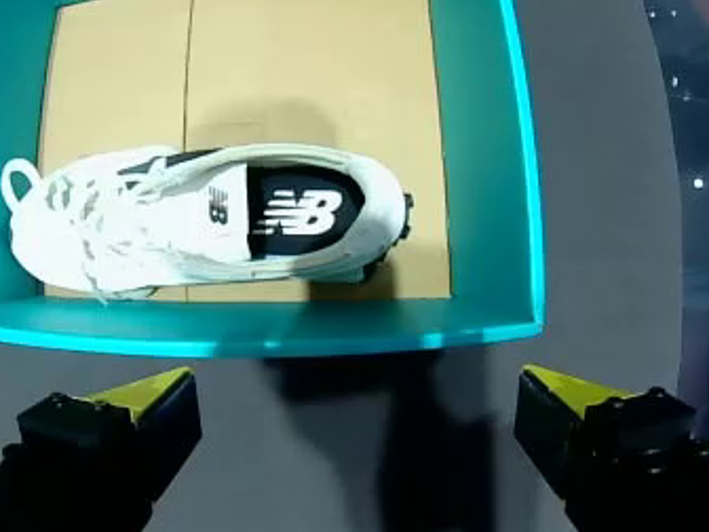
If you kept only the pixel columns with index below width / 2, would the shoe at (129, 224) still be visible? yes
In image coordinates where x increases rightward, what sign, negative or positive, does the horizontal displacement from the black insole to the shoe have? negative
